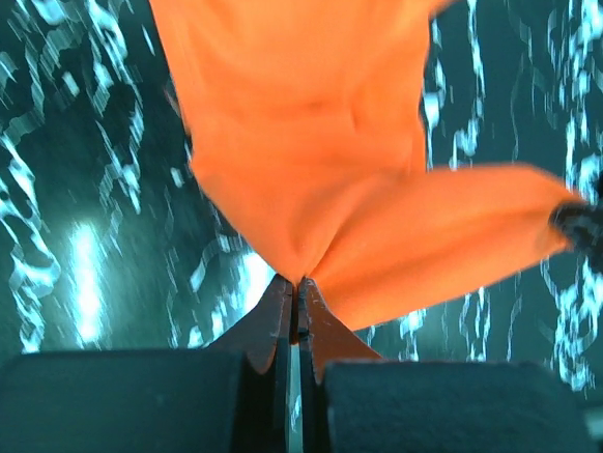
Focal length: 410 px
1. The spot at <29, 373> — depth? Report lengths in millimetres. A rough figure will do.
33 millimetres
2. Estimate how far the spot at <29, 373> lies from the spot at <365, 108> in the physical scene. Report lengths in millimetres. A rough figure will do.
297 millimetres
3. What's the depth to the spot at <41, 173>? Report lengths in millimetres. A rough figure will do.
266 millimetres
4. Please report the distance between the lens and the spot at <49, 69>. Report lengths in millimetres. A rough figure will do.
265 millimetres
5. How far is the spot at <27, 257> from where the picture was taken? Report lengths in millimetres. A rough figure will do.
265 millimetres
6. Check: the spot at <365, 108> nearer than 500 millimetres to camera? (yes/no)
Yes
7. how far away is the spot at <10, 221> from the camera in this shot
Report lengths in millimetres. A rough figure will do.
262 millimetres
